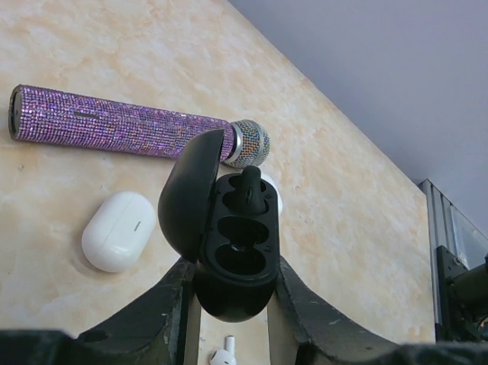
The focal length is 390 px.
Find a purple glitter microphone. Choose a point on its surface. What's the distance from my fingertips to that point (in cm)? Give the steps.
Where the fingertips would meet: pixel (232, 265), depth ≈ 14.9 cm
Purple glitter microphone: pixel (55, 117), depth ≈ 26.6 cm
Forward = object depth - fingertip depth = 26.6 - 14.9 = 11.7 cm
Right of the fingertips ≈ -12.1 cm
Down from the fingertips ≈ -8.6 cm
Total distance = sqrt(forward^2 + right^2 + down^2) = sqrt(11.7^2 + (-12.1)^2 + (-8.6)^2) = 18.9 cm
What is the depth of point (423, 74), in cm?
69.6
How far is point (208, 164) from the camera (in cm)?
12.1
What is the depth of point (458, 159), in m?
0.76
